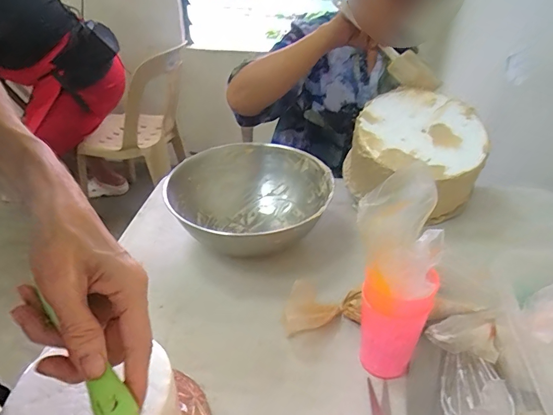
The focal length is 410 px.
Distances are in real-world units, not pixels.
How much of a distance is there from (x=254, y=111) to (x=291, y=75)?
4.66 inches

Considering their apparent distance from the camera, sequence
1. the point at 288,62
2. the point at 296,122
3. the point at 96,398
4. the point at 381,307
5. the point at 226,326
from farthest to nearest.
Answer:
the point at 296,122 → the point at 288,62 → the point at 226,326 → the point at 381,307 → the point at 96,398

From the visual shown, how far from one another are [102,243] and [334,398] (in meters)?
0.296

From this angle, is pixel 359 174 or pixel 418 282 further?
pixel 359 174

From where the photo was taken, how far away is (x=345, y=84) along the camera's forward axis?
1.094 metres

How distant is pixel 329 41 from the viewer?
32.12 inches

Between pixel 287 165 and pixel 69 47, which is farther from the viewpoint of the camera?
pixel 69 47

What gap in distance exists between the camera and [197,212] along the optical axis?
2.211 ft

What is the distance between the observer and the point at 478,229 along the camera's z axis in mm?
660

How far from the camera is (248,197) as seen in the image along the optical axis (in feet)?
2.402

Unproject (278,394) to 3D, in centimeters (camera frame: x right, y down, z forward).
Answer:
(0.2, 19.7, 43.4)

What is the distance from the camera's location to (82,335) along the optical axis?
232mm

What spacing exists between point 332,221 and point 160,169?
143.1 centimetres

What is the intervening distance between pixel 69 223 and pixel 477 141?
1.980 ft

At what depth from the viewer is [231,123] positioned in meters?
2.722

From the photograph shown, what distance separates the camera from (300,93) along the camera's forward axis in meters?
1.058

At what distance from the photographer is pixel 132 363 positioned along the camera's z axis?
245mm

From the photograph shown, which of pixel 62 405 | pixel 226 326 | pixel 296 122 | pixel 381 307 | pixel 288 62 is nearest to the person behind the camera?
pixel 62 405

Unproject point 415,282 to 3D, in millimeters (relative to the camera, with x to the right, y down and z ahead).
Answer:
(118, 64, 349)

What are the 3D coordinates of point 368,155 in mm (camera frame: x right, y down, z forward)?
(147, -84, 661)

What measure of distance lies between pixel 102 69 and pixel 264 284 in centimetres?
162.5

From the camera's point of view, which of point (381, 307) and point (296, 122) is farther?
point (296, 122)
